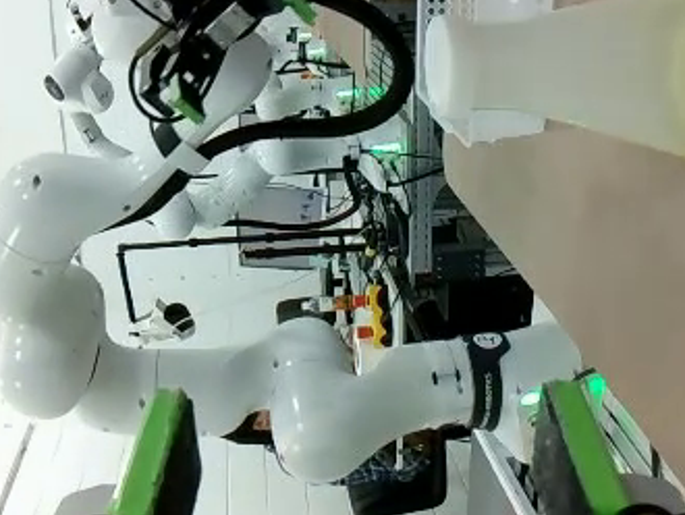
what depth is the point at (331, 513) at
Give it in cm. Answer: Maybe 321.6 centimetres.
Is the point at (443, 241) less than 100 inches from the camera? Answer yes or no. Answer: yes
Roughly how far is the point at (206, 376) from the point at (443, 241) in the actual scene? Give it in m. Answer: 1.322 metres or so.
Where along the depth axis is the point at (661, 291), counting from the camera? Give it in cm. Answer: About 47.6 centimetres from the camera.
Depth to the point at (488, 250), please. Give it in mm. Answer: About 2109 millimetres.
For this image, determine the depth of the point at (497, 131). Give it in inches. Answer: Estimated at 25.5 inches.
